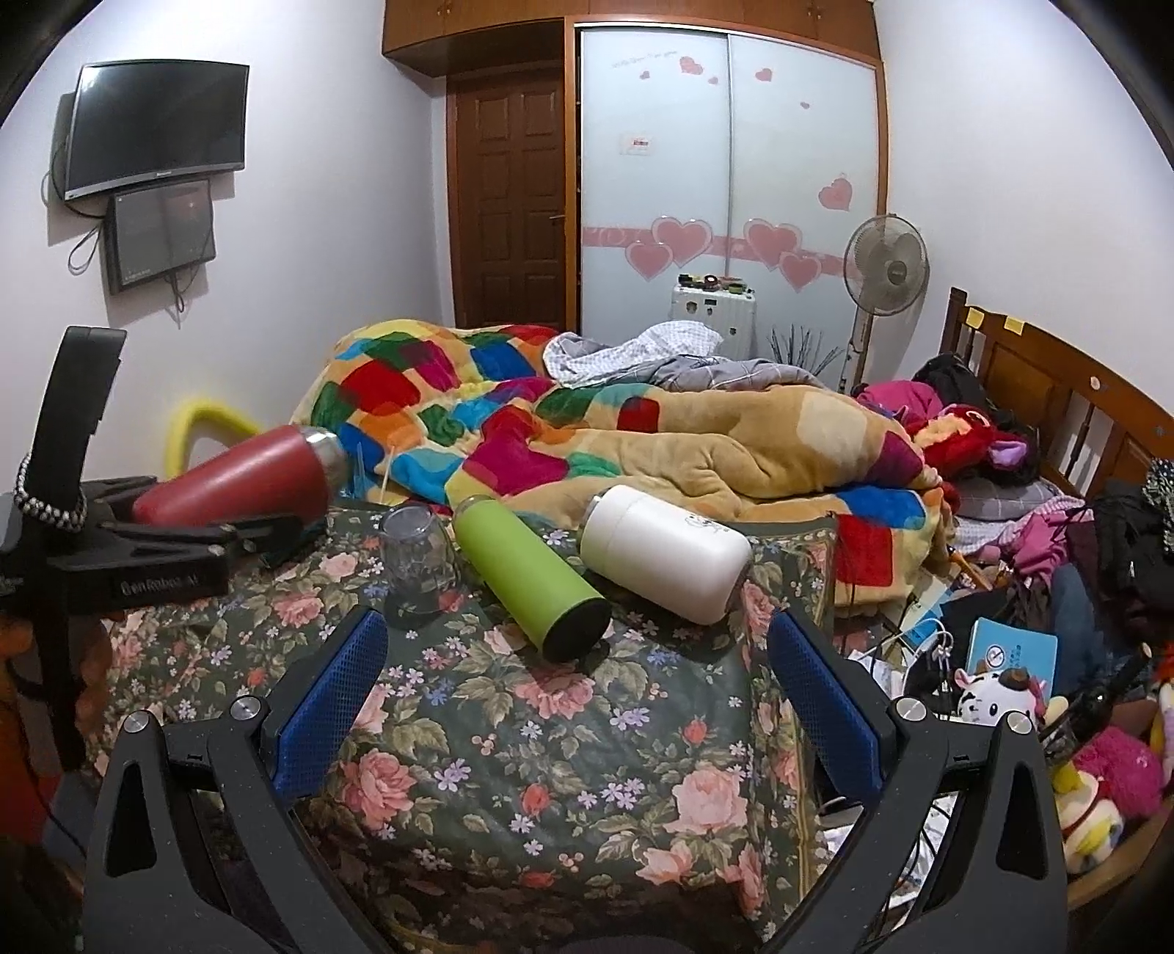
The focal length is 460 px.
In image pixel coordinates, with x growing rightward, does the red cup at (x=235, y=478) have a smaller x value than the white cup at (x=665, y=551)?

yes

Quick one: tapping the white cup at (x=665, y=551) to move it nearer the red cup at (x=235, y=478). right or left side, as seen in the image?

right

